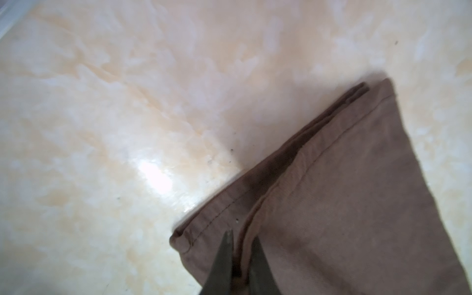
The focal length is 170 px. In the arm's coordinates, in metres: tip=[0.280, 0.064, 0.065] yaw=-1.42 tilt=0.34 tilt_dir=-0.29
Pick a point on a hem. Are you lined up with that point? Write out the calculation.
Hem: at (204, 225)
Spot straight below the gripper: (230, 202)
Error right in the picture: about -0.022 m
Error up in the picture: about -0.021 m
Picture right, in the arm's axes = (cos(yaw), sin(yaw)) = (cos(-1.42), sin(-1.42)) = (0.150, -0.989)
Picture up, in the arm's axes = (-sin(yaw), cos(yaw)) = (0.989, 0.150)
Move = error right * picture right + error up * picture up = -0.022 * (0.150, -0.989) + (-0.021) * (0.989, 0.150) = (-0.024, 0.019) m
New position = tip + move = (0.280, 0.064) + (-0.024, 0.019) = (0.256, 0.083) m
Distance to move = sqrt((-0.024)^2 + 0.019^2) = 0.031 m
Lined up (within 0.02 m)? 0.031 >= 0.02, so no
